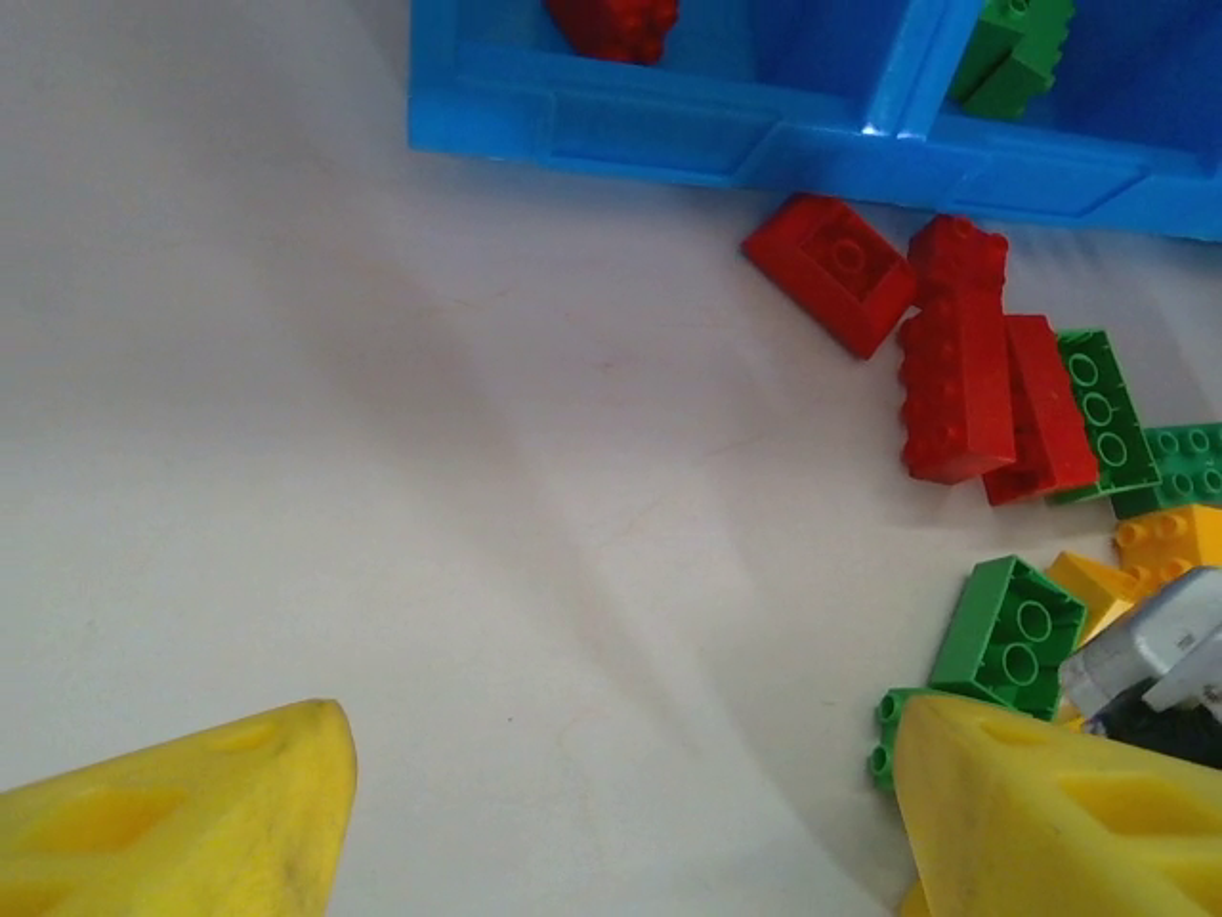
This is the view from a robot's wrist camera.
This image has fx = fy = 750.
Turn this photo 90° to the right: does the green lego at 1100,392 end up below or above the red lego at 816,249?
below
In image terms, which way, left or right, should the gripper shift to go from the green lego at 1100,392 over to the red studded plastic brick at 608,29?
left
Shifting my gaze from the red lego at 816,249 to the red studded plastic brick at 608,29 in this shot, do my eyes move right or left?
left
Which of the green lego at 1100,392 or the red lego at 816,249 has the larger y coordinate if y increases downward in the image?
the green lego
